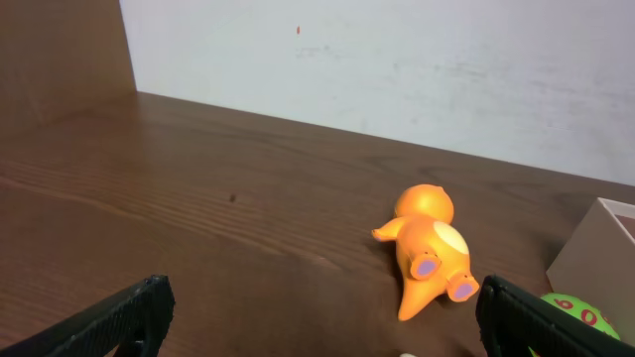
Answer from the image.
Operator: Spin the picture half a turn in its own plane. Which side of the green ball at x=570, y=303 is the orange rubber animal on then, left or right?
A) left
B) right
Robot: B
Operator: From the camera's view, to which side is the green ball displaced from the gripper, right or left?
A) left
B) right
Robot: B
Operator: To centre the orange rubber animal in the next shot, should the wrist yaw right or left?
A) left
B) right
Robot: B
